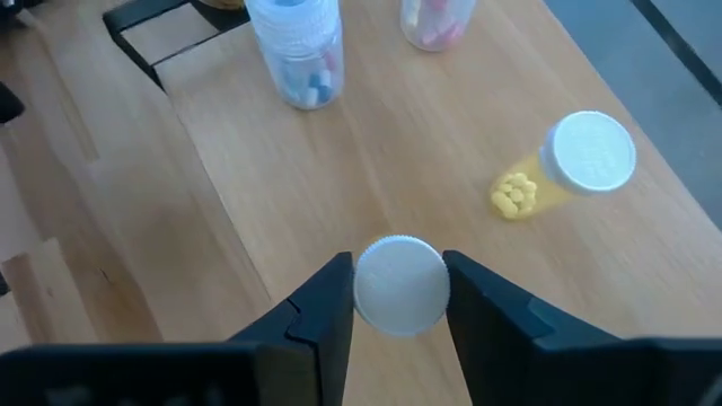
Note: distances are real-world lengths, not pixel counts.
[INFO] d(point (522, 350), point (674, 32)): 171.7 centimeters
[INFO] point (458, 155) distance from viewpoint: 17.2 centimeters
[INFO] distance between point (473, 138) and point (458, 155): 1.1 centimeters
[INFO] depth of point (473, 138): 17.4 centimeters
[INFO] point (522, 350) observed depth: 6.2 centimeters
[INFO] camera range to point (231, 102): 17.4 centimeters
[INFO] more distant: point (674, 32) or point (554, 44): point (674, 32)
